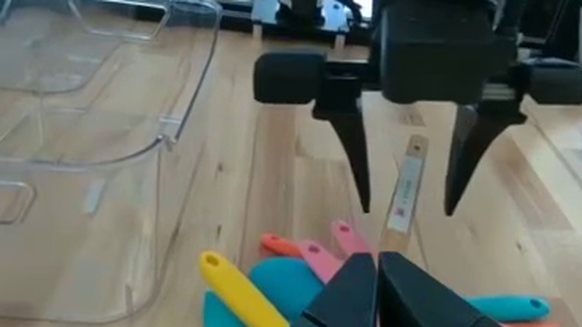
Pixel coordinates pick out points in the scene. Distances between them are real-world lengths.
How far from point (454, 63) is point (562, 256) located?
0.213 m

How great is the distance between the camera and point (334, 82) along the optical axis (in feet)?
0.954

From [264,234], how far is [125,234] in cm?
8.8

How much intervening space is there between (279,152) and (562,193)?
24.9 centimetres

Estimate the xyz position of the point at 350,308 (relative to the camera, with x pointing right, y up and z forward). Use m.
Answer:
(0.009, -0.022, 0.075)

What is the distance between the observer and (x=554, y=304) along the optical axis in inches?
12.33

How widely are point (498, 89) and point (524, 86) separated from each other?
1.4 centimetres

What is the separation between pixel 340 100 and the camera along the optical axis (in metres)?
0.291

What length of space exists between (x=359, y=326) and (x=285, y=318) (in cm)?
21.2

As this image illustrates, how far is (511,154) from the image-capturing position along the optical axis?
477 mm

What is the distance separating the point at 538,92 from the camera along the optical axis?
270 mm

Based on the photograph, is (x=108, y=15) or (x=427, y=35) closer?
(x=427, y=35)

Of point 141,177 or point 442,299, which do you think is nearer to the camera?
point 442,299

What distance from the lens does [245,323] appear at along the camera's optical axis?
0.261 m

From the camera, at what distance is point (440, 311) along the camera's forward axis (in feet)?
0.239

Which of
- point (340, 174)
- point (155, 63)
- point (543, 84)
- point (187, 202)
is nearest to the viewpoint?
point (543, 84)

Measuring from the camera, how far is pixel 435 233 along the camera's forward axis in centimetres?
36.4

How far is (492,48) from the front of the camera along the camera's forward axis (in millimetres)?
219

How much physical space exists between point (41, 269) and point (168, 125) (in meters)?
0.160

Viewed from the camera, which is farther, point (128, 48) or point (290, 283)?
point (128, 48)

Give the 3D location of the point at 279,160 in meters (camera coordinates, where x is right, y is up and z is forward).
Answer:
(-0.009, 0.002, 0.427)

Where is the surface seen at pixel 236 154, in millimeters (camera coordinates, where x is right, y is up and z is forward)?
(-44, 7, 427)

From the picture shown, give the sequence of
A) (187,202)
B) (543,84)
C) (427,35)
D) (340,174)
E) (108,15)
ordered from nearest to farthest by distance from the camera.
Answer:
(427,35) → (543,84) → (187,202) → (340,174) → (108,15)
